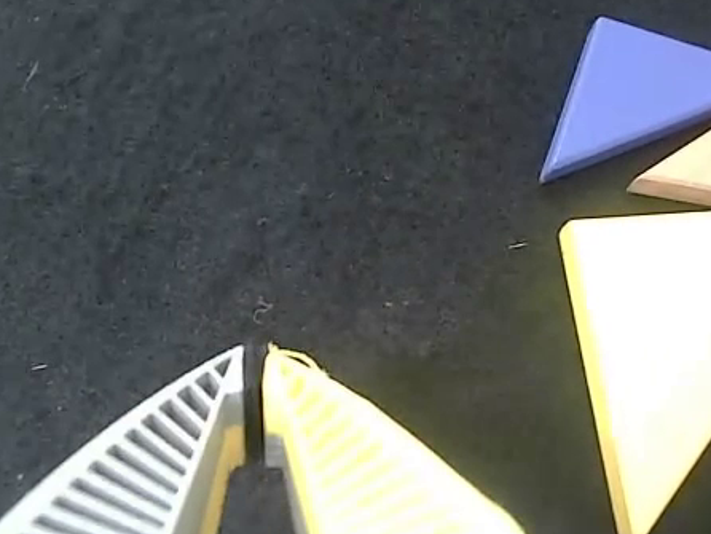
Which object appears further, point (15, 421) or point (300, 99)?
point (300, 99)

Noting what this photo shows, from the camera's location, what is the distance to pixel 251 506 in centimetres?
14.5

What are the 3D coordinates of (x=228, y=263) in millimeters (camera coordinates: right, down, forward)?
(-29, -1, 163)

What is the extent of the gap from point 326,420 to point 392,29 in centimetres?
11.5

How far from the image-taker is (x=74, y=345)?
155 mm

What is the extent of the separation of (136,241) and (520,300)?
0.289 ft

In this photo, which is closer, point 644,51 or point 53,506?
point 53,506

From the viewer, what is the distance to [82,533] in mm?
83

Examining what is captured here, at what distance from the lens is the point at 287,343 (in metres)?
0.159

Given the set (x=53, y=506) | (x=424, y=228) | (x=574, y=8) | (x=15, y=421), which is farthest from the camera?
(x=574, y=8)

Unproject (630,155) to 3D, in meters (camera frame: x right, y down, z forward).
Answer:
(0.065, -0.027, 0.180)

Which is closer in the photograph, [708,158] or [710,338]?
[710,338]

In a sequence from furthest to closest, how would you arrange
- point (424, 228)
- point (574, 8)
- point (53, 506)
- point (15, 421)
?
point (574, 8) > point (424, 228) > point (15, 421) > point (53, 506)

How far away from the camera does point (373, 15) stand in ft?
0.618

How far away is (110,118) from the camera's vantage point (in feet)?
0.567

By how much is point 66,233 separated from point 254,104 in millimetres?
55

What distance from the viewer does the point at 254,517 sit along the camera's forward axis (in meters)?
0.145

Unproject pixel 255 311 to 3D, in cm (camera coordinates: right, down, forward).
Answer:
(-2.2, 1.0, 16.0)

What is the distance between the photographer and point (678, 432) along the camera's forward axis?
0.480 ft

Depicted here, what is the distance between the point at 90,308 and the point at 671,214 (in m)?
0.129

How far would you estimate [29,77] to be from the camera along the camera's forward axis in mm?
175

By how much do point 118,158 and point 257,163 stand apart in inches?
1.32

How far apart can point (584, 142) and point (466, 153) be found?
26 millimetres
